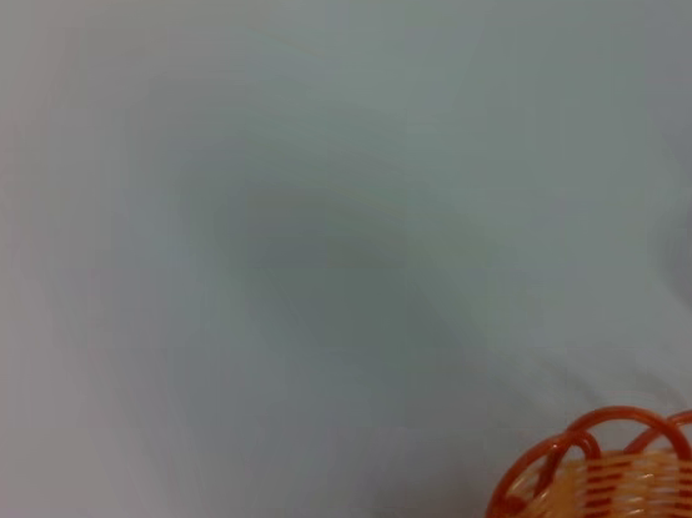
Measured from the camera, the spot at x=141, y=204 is 260 mm away.
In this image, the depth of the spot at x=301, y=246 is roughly 264 mm.
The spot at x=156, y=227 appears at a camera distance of 256 mm.
